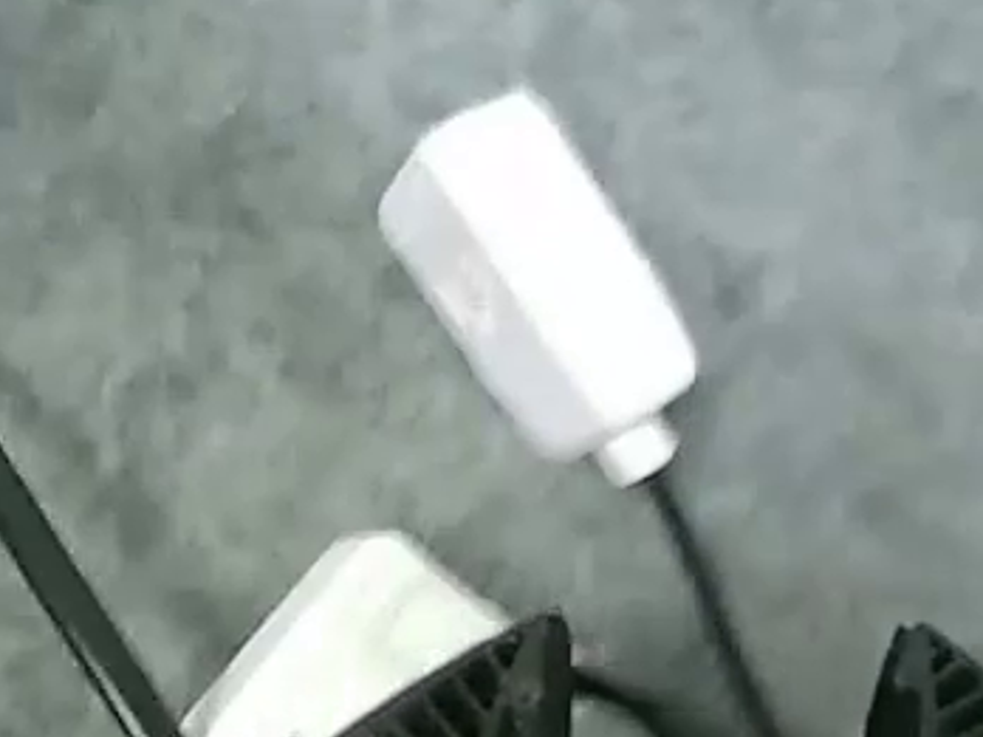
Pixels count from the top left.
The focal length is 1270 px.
true length of the plug at (501, 227): 2.3 inches.
